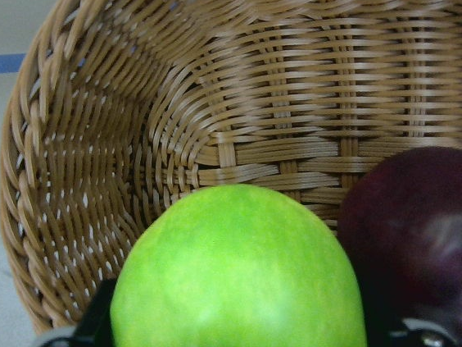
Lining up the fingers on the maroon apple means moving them 6.1cm right and 3.6cm up.
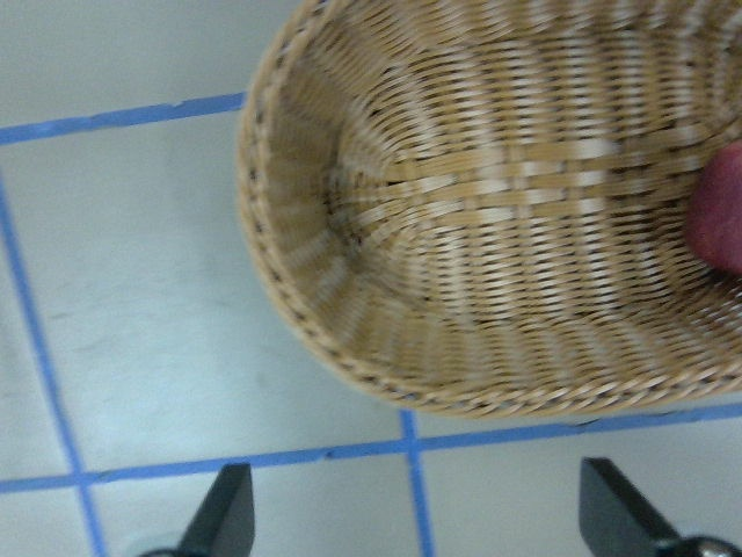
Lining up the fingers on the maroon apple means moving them 16.6cm right and 7.9cm up.
